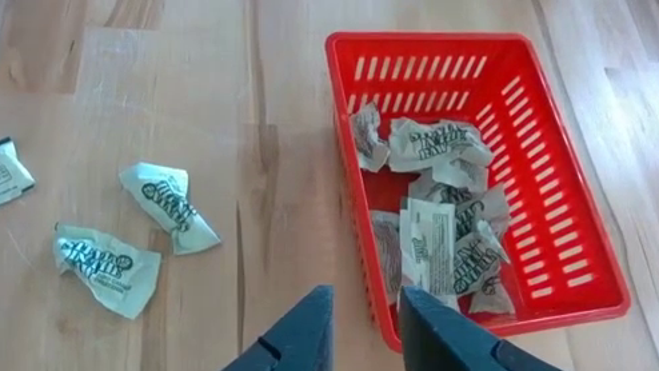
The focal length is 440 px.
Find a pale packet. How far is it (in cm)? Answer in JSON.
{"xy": [116, 268], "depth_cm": 20.0}
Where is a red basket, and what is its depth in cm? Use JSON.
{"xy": [434, 76], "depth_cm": 24.1}
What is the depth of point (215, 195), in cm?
23.0
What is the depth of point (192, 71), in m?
0.254
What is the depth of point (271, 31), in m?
0.275
